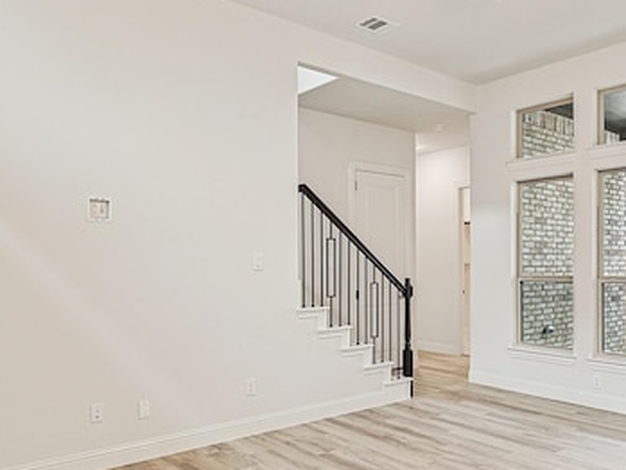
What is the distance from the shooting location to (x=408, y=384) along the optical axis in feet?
17.0

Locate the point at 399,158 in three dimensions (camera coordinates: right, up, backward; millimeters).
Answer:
(1115, 965, -6985)

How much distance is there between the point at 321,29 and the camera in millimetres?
4639

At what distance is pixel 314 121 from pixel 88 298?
3.47 m

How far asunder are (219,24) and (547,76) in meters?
3.09

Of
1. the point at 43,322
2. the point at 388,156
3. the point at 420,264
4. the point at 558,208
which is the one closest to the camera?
the point at 43,322

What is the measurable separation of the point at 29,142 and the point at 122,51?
2.80ft

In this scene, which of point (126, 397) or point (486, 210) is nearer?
point (126, 397)

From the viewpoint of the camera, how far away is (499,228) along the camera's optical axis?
5.58 metres

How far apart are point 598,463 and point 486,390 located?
6.91ft

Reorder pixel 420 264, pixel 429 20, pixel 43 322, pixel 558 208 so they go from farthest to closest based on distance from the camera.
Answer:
pixel 420 264
pixel 558 208
pixel 429 20
pixel 43 322

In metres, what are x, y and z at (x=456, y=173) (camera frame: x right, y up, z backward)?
(2.11, 0.90, -7.91)

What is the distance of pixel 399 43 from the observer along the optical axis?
15.9 feet

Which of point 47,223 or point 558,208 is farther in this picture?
point 558,208

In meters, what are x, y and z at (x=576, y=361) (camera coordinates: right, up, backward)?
(2.43, -1.17, -4.80)

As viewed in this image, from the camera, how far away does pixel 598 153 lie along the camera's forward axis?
4730 mm

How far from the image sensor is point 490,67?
5.28 meters

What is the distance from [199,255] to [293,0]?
6.48 ft

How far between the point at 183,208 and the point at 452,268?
485cm

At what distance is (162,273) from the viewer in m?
3.87

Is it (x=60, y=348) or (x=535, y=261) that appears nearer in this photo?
(x=60, y=348)

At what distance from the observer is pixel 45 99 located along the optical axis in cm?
353

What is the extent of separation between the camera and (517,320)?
542 centimetres
